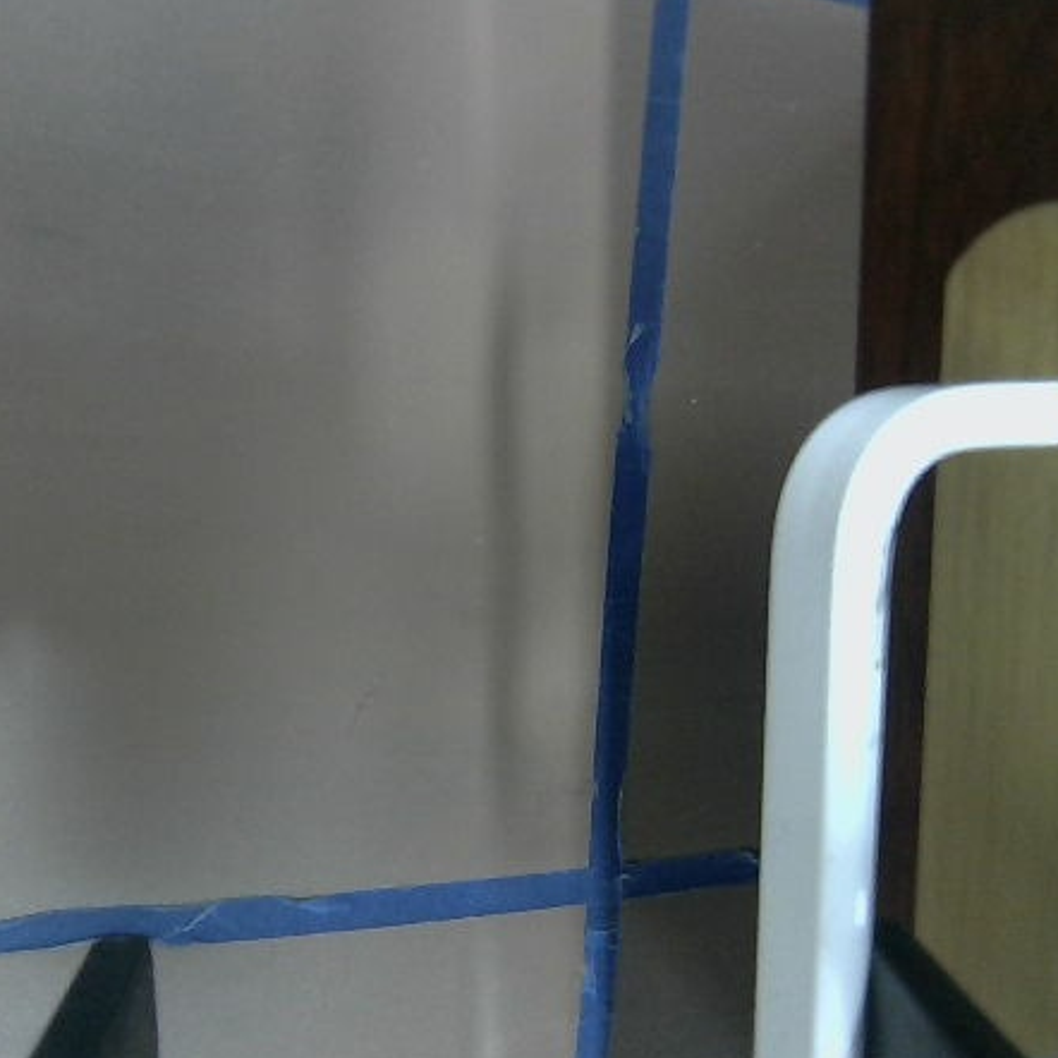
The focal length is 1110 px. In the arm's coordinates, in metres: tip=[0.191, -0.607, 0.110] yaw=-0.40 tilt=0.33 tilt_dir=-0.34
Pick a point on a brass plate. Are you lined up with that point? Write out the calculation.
Brass plate: pixel (1037, 647)
Going straight down, the gripper lands at: (296, 752)
Error right in the picture ≈ 0.071 m
Error up in the picture ≈ 0.044 m
Picture right, in the arm's axes = (cos(yaw), sin(yaw)) = (cos(-0.40), sin(-0.40)) = (0.921, -0.389)
Picture up, in the arm's axes = (-sin(yaw), cos(yaw)) = (0.389, 0.921)
Move = error right · picture right + error up · picture up = 0.071 · (0.921, -0.389) + 0.044 · (0.389, 0.921) = (0.083, 0.013) m
New position = tip + move = (0.191, -0.607) + (0.083, 0.013) = (0.274, -0.594) m
Distance to move = √(0.083² + 0.013²) = 0.084 m
Lined up (within 0.02 m)? 0.084 ≥ 0.02, so no
